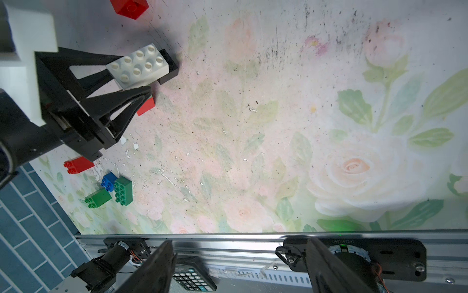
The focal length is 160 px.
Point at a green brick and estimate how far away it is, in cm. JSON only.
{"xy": [122, 184], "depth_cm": 39.2}
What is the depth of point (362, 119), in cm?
20.7
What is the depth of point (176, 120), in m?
0.297
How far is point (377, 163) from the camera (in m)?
0.219
